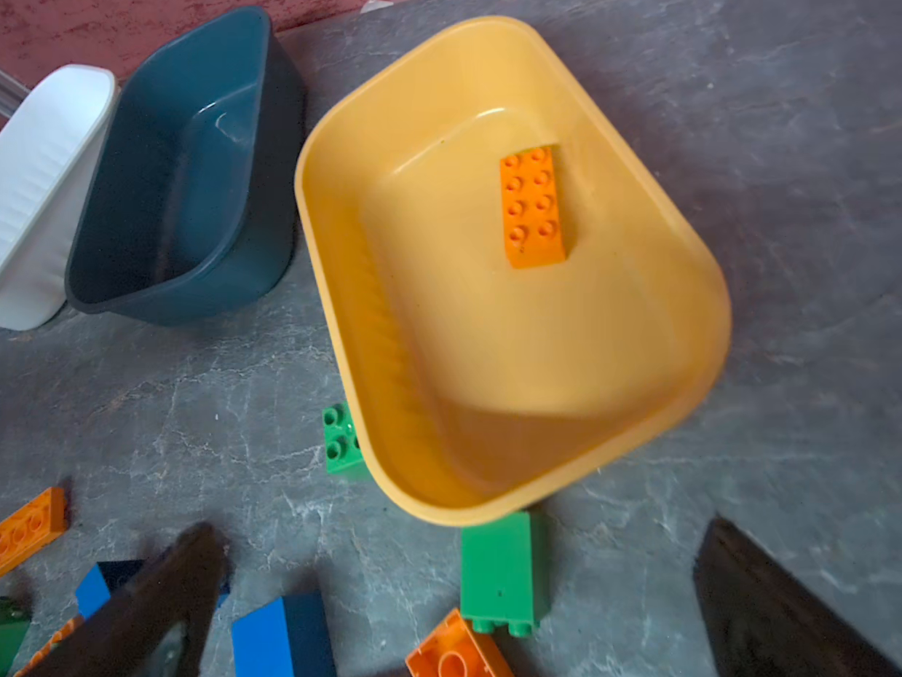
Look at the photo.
The yellow tub seen at (515, 373) is located 17.5 centimetres from the end effector's fingertips.
Measured from the camera, the blue lego seen at (282, 656) is 22.6 centimetres away.
The orange lego seen at (462, 674) sits 15.9 centimetres from the gripper's fingertips.
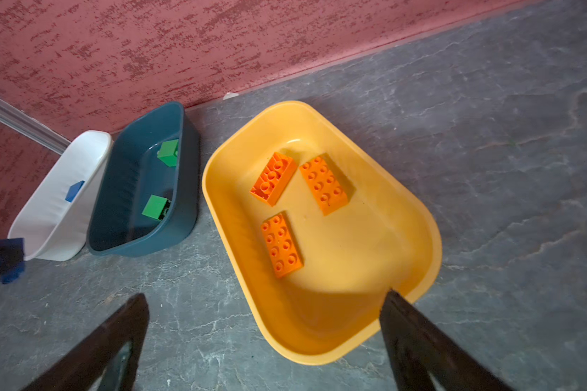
The shallow yellow plastic tub seen at (370, 248) is located 19.0 centimetres from the end effector's fingertips.
Measured from the camera, the orange plastic brick seen at (275, 176) is 31.2 centimetres away.
